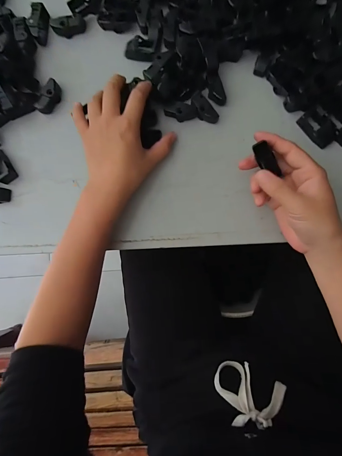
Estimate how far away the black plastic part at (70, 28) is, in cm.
35.2
